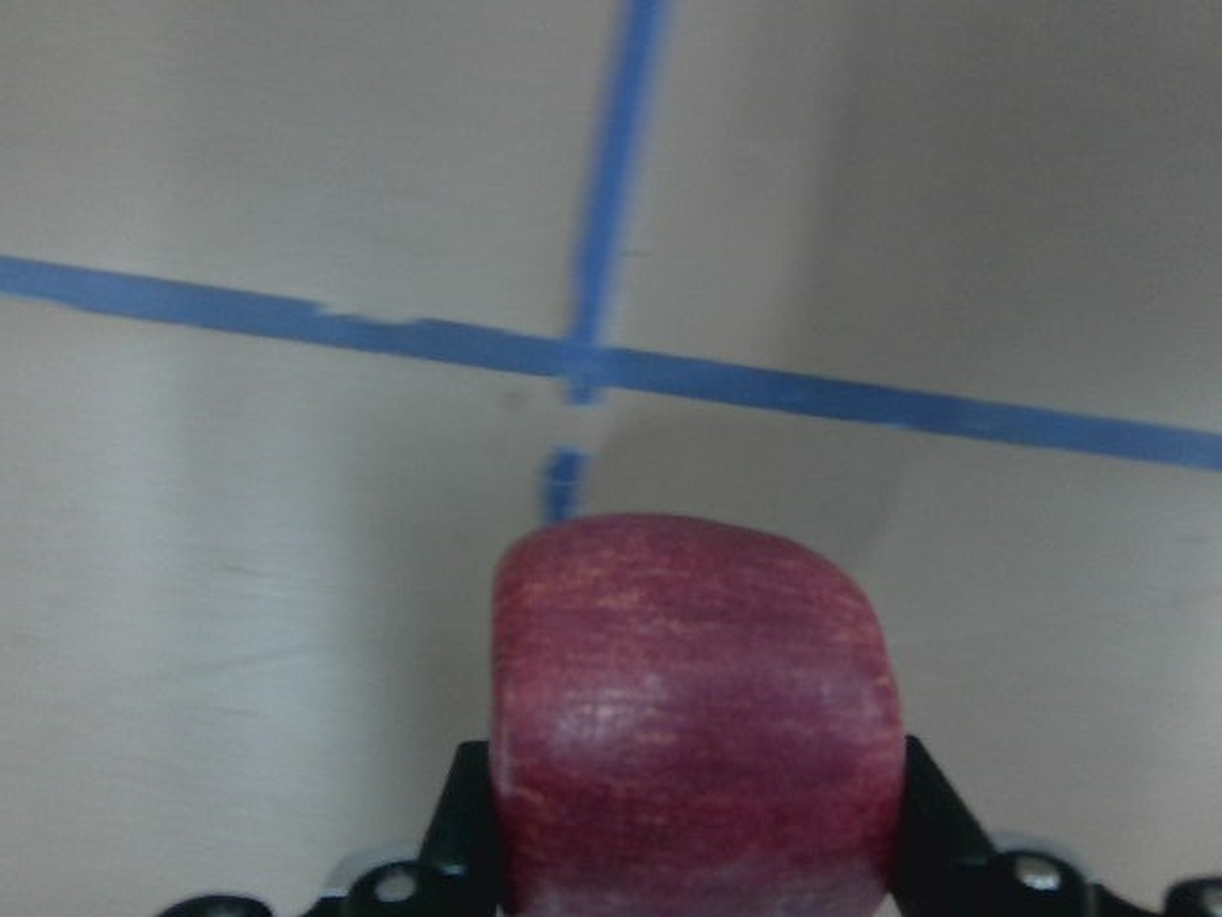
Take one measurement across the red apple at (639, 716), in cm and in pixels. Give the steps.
Real size ~ 6.3 cm
Opposite edges: (493, 716), (898, 716)
Size in the image = 898 - 493 = 405 px
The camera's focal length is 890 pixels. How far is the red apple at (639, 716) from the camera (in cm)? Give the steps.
Depth = focal length * real size / size in the image = 890 * 6.3 / 405 = 13.8 cm
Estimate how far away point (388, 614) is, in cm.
23.6
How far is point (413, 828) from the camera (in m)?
0.251
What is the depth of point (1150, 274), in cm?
23.3
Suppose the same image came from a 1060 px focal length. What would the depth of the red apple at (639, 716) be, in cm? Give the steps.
Depth = focal length * real size / size in the image = 1060 * 6.3 / 405 = 16.5 cm
